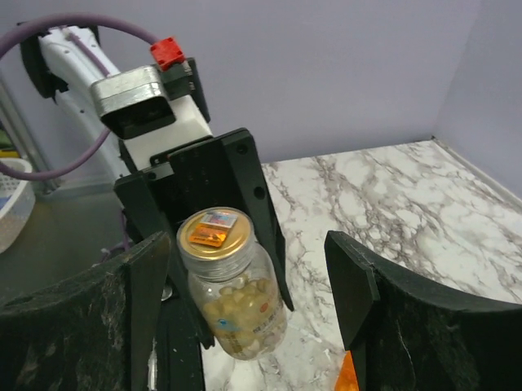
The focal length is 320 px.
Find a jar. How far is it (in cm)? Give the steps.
Position in the image: (232, 285)
Endpoints: (191, 297), (273, 267)
Apparent size = √((273 - 191)² + (297 - 267)²) = 87 px
Real size ≈ 4.9 cm
Distance from the camera = focal length × real size / apparent size = 320 × 4.9 / 87 = 18.0 cm
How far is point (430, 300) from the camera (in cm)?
6.7
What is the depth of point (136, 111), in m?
0.195
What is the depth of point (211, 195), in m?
0.243
